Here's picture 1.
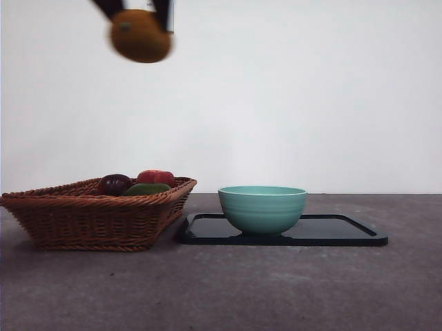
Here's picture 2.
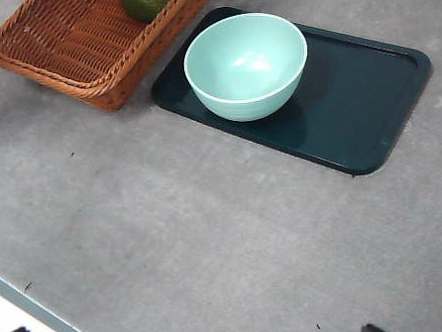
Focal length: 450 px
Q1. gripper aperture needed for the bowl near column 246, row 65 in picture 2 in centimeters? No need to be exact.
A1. 12 centimetres

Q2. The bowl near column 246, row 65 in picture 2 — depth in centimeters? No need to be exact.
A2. 49 centimetres

